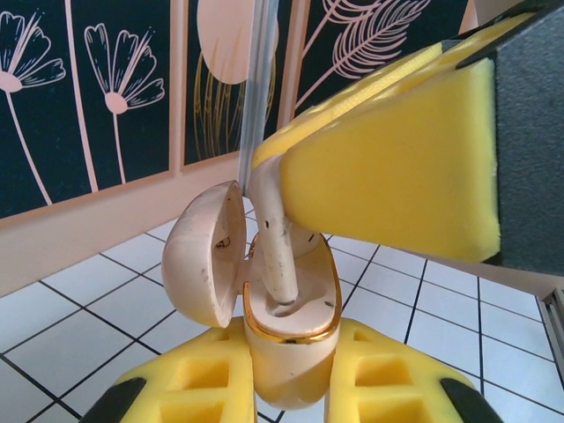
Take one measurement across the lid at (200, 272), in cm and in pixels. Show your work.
Real size ≈ 3.3 cm
Endpoints: (193, 320), (214, 187)
Apparent size = √((214 − 193)² + (320 − 187)²) = 135 px
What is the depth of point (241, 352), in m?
0.07
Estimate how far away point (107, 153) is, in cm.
55.0
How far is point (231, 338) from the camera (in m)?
0.08
